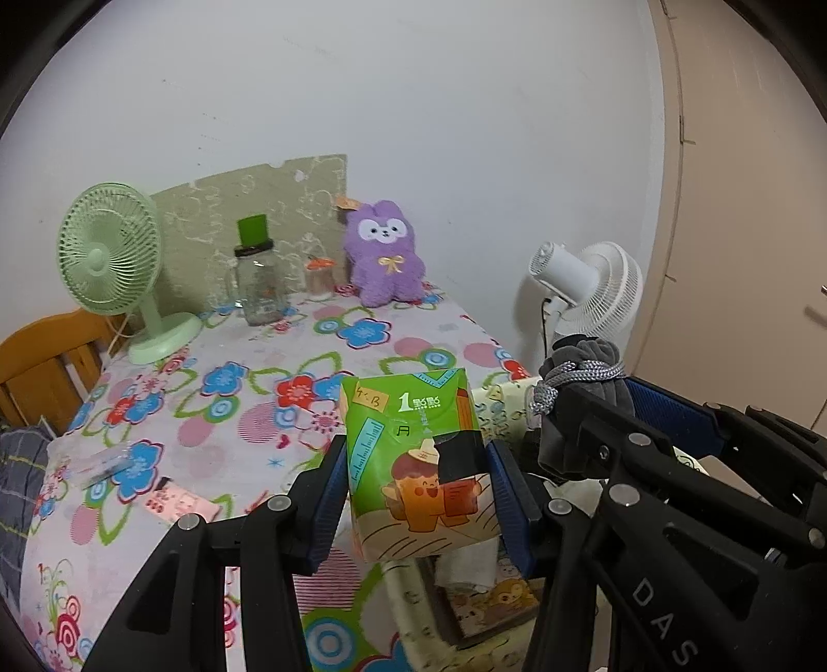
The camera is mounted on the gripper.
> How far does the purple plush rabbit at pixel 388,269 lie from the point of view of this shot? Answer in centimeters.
54.1 cm
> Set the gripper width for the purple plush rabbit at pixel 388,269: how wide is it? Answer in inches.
4.7 in
